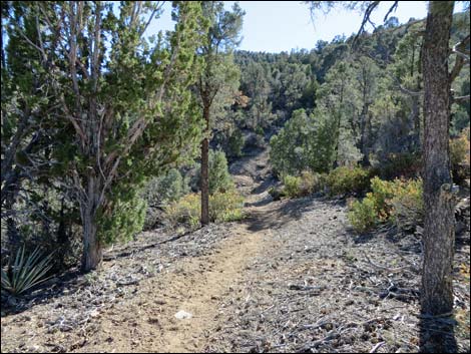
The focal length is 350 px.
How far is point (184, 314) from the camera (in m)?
4.76
